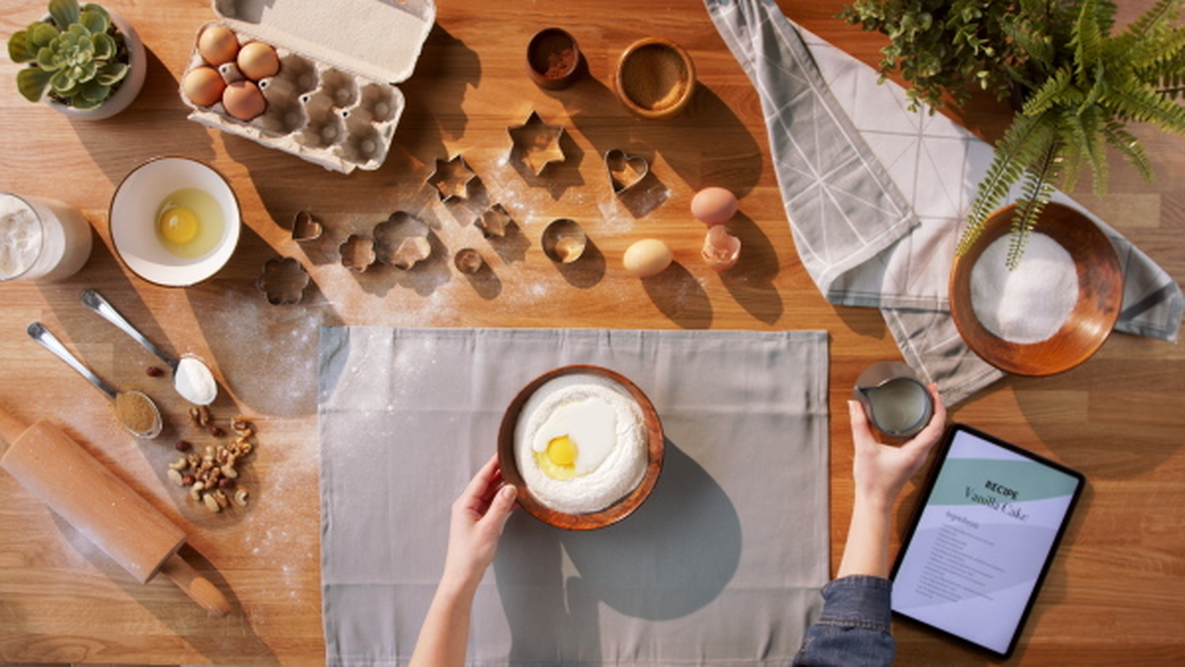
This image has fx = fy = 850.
Width-wise, the small wooden bowl @ (1079, 320) comes in at 20 centimetres.
The width across the white ceramic bowl @ (143, 220) works out to 16 centimetres.
For the tablet @ (982, 539), the width is 17 centimetres.
The estimated length of the measuring spoon @ (170, 362) is 21 centimetres.
In real life, the tablet @ (982, 539) is about 24 centimetres long.
